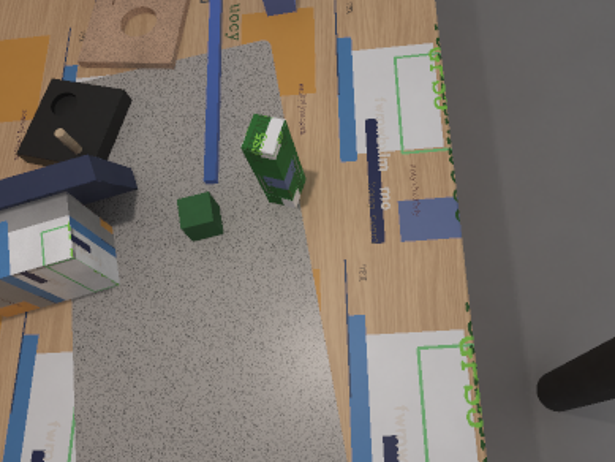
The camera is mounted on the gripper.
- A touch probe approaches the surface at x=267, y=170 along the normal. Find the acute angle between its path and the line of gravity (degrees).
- 90°
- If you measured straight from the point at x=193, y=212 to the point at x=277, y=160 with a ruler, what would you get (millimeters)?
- 106mm
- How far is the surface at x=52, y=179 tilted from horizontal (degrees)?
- 24°
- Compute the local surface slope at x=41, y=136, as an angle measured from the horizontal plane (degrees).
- 0°
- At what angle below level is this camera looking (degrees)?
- 65°
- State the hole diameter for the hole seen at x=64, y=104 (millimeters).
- 29mm
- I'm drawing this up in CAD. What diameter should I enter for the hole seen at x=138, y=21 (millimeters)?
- 41mm
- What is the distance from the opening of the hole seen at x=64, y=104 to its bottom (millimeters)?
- 6mm
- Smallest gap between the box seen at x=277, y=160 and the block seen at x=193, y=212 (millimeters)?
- 48mm
